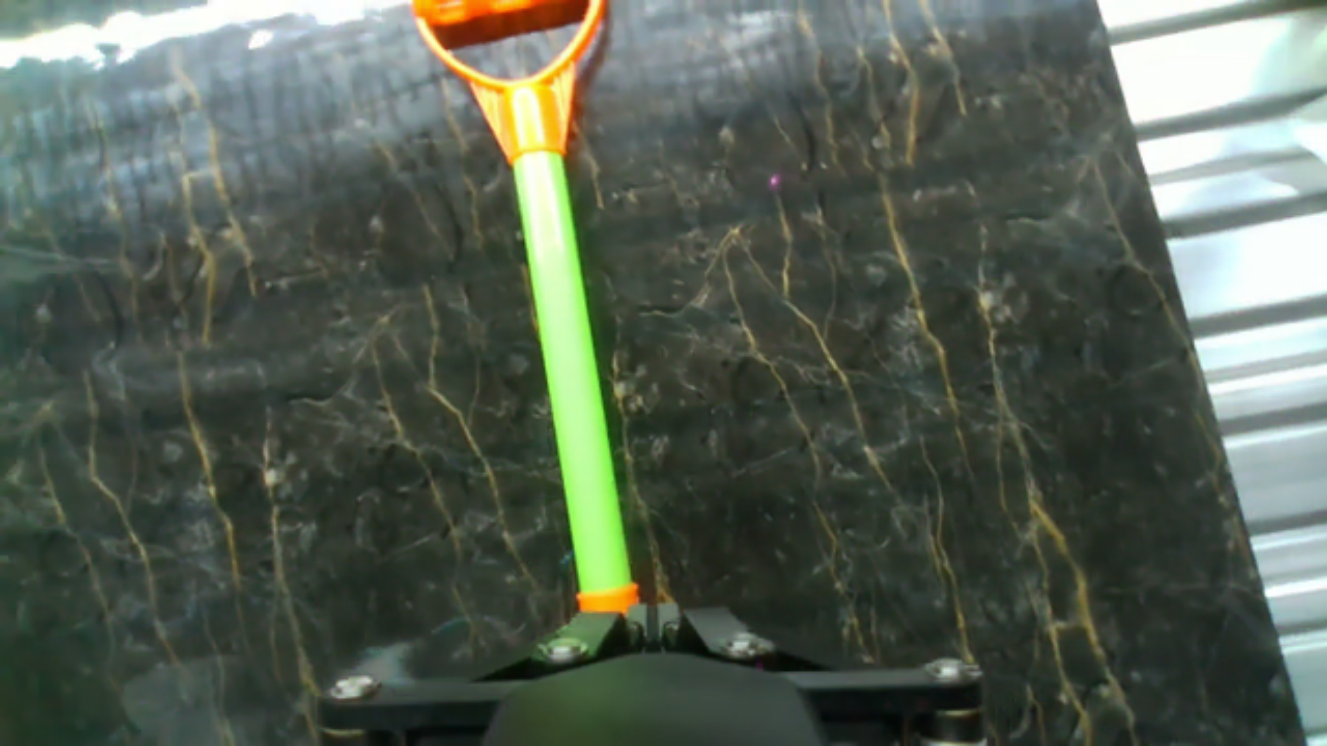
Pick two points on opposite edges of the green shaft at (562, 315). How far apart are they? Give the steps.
Real span: about 16.6 cm
Edges: (537, 152), (606, 590)
Apparent span = sqrt((606 - 537)^2 + (590 - 152)^2) = 443 px
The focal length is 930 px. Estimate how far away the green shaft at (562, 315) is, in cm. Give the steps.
Distance from the camera = focal length * real span / apparent span = 930 * 16.6 / 443 = 34.8 cm
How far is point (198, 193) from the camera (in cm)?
38.7
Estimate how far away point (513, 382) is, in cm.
37.4
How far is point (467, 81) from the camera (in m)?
0.368
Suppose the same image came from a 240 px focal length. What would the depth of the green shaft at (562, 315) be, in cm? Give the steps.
Distance from the camera = focal length * real span / apparent span = 240 * 16.6 / 443 = 9.0 cm
